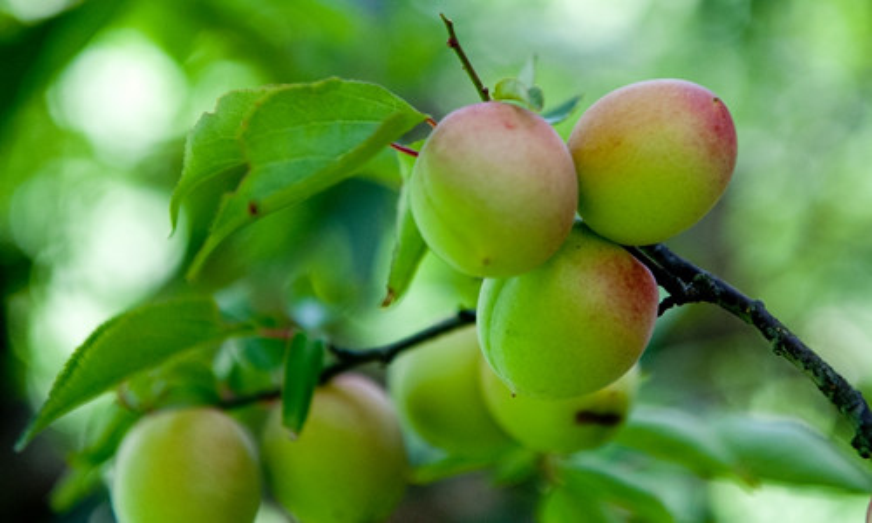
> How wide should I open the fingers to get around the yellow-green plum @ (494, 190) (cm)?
4 cm.
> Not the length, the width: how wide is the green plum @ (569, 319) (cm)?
4 cm.
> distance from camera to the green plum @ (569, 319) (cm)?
31 cm.
